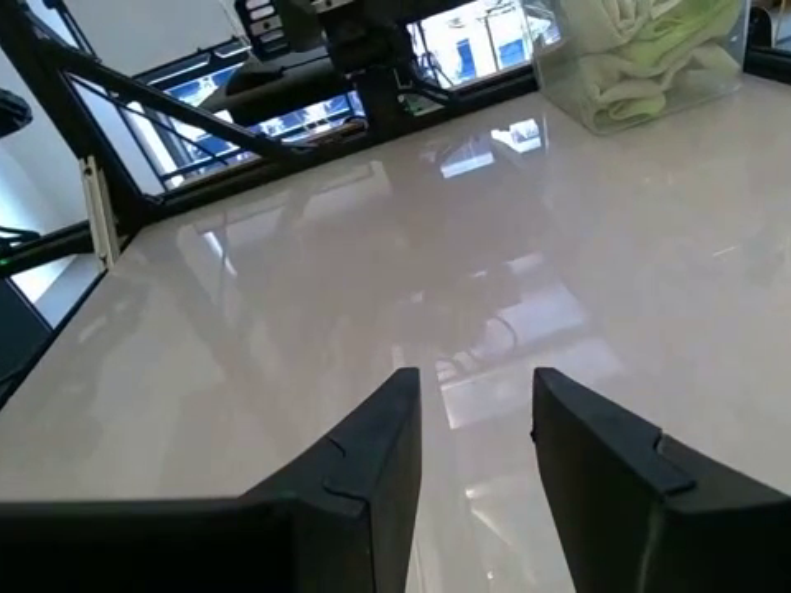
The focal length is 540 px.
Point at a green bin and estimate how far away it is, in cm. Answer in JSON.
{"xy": [645, 60], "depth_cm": 48.2}
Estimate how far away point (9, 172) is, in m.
2.89
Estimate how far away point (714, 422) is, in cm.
23.6
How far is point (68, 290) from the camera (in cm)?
62.1
